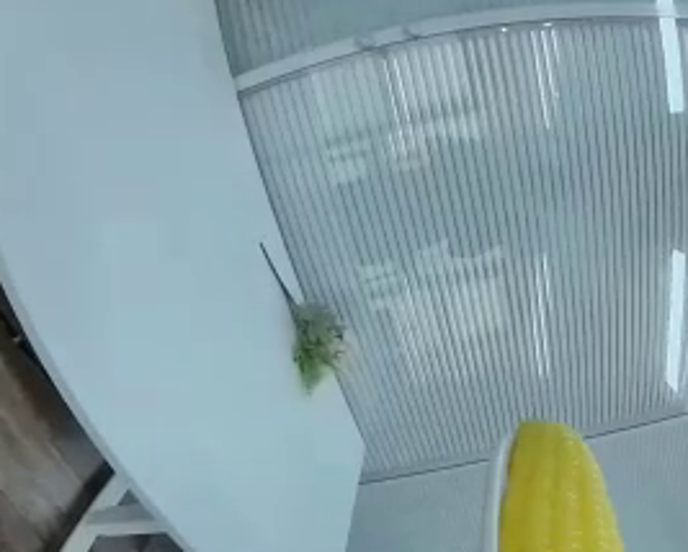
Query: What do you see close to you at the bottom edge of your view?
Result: A yellow, bumpy, corn-like object
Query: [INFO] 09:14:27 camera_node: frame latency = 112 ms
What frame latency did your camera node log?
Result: 112 ms
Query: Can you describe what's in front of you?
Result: A leafy green sprig lies on a white table beside a ribbed, translucent partition, with a yellow, corn-like object close to the camera.
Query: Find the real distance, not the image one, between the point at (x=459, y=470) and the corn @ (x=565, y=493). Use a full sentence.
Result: As the crow flies, the point at (x=459, y=470) to the corn @ (x=565, y=493) is 107.0 cm.
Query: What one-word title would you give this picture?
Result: Sprig
